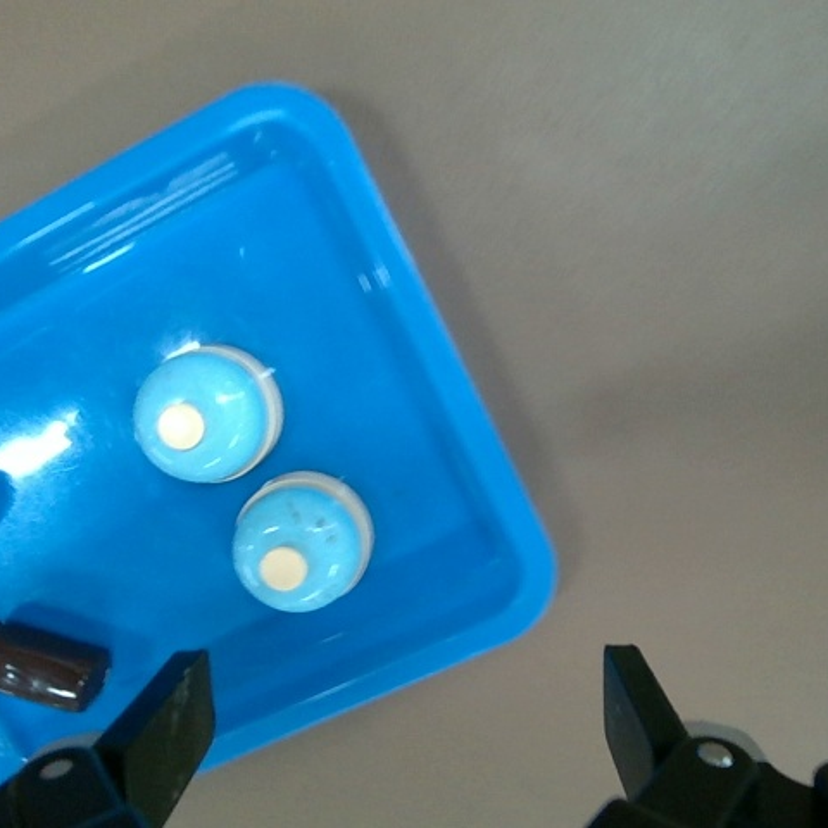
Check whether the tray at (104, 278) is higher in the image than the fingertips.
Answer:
Yes.
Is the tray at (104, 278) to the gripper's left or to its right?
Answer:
The answer is left.
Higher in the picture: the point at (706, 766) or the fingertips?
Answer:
In the picture, the fingertips appear higher than the point at (706, 766).
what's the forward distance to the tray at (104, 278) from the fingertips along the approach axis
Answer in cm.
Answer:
Approx. 16.1 cm.
